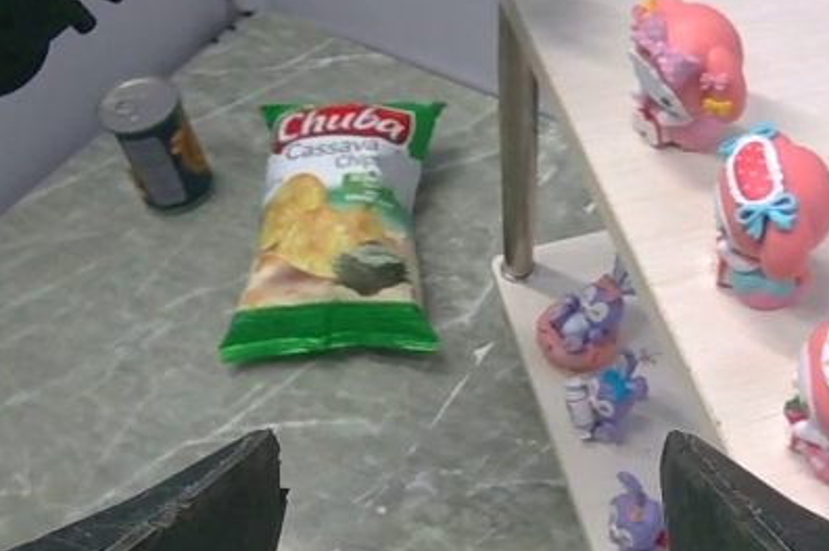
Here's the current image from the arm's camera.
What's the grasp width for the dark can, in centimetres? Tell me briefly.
6.2 centimetres or so.
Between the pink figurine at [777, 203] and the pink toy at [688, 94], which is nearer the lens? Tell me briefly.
The closer one is the pink figurine.
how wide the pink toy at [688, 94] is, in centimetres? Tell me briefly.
Just about 4.1 centimetres.
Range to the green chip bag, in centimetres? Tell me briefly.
67.1 centimetres from the camera.
